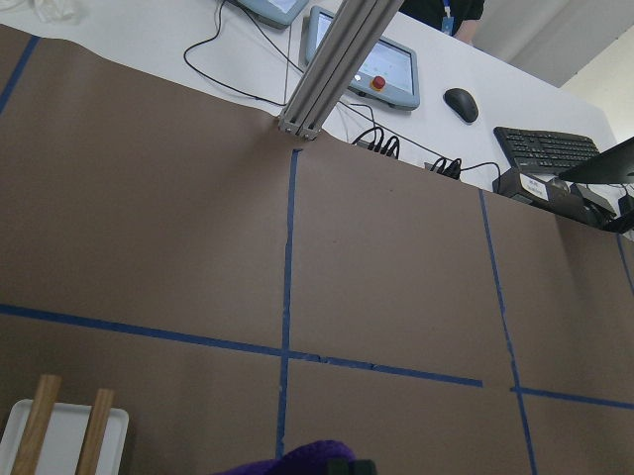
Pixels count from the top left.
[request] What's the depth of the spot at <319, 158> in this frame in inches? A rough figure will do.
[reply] It's roughly 30 inches from the lens.
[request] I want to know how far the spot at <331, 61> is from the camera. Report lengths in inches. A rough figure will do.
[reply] Depth: 25 inches.
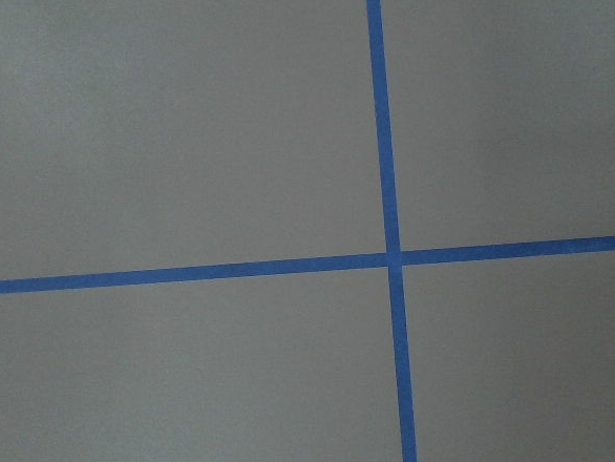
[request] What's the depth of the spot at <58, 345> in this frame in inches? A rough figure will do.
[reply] It's roughly 15 inches from the lens.
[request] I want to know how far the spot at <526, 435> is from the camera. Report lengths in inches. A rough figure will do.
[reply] Depth: 13 inches.
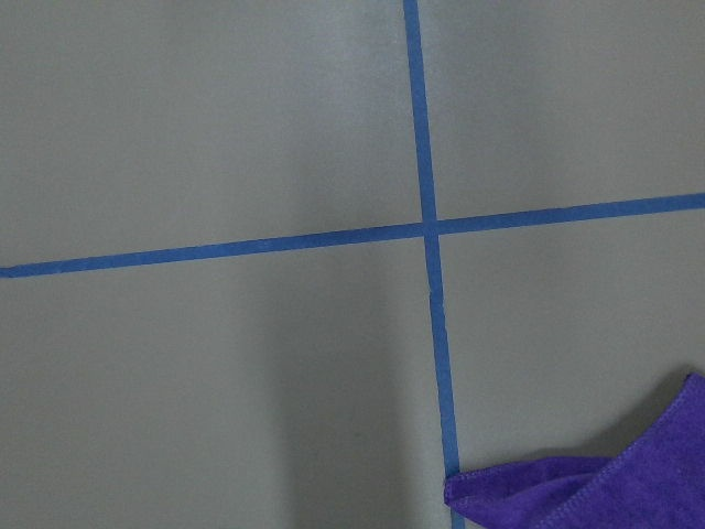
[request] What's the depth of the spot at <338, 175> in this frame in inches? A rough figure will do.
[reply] It's roughly 14 inches from the lens.
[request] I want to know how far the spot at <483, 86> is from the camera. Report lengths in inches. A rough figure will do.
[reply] Depth: 14 inches.
